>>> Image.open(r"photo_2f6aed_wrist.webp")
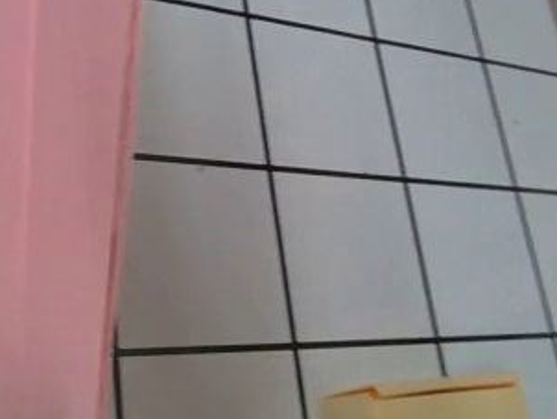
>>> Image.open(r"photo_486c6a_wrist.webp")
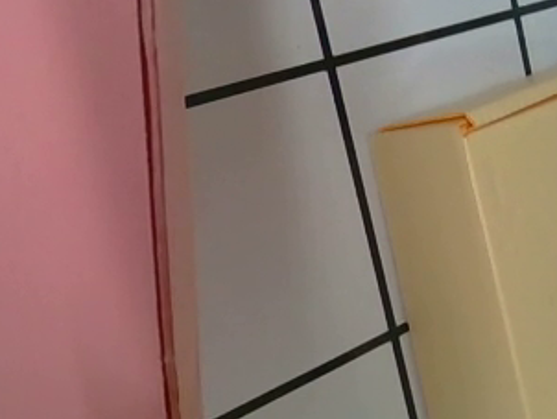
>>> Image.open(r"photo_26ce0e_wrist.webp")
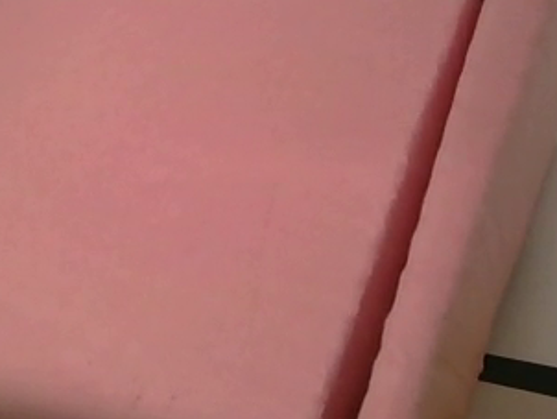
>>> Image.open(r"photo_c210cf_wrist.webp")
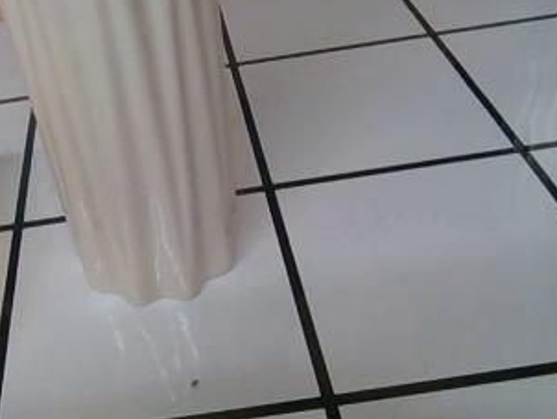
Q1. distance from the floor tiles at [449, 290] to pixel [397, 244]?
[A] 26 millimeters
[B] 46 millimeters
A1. [A] 26 millimeters

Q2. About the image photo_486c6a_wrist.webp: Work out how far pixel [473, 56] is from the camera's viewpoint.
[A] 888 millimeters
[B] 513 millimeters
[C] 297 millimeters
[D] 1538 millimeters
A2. [C] 297 millimeters

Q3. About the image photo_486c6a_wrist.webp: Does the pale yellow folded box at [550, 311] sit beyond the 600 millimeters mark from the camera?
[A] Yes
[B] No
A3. [B] No

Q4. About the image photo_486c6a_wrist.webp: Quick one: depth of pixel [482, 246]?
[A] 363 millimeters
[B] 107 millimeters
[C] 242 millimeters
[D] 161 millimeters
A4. [C] 242 millimeters

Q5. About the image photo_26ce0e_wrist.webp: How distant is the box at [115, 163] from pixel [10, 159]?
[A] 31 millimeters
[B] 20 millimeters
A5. [B] 20 millimeters

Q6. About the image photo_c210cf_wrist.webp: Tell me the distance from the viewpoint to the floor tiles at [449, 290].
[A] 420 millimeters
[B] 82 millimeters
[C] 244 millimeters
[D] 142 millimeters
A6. [C] 244 millimeters

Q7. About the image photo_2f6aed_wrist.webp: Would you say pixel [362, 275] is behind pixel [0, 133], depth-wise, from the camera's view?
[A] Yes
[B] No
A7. [A] Yes

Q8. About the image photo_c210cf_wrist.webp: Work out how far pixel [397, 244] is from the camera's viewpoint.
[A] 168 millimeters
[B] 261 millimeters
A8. [B] 261 millimeters

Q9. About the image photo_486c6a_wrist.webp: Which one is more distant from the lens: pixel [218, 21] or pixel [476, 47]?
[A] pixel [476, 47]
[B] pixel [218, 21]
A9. [A] pixel [476, 47]

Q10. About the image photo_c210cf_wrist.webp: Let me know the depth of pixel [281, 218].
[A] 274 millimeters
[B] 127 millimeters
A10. [A] 274 millimeters

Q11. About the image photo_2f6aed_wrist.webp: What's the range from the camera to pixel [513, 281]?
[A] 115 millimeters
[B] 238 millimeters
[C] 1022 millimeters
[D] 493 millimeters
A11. [D] 493 millimeters

